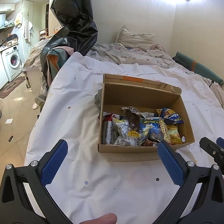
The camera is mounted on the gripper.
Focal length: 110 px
depth of the open cardboard box near (139, 96)
(Unit: inches)
=> Approximately 14 inches.
depth of the point at (176, 107)
(Unit: inches)
=> Approximately 14 inches.
depth of the point at (138, 77)
(Unit: inches)
=> Approximately 27 inches.
depth of the point at (124, 184)
(Unit: inches)
=> Approximately 9 inches.
depth of the point at (96, 179)
(Unit: inches)
=> Approximately 9 inches.
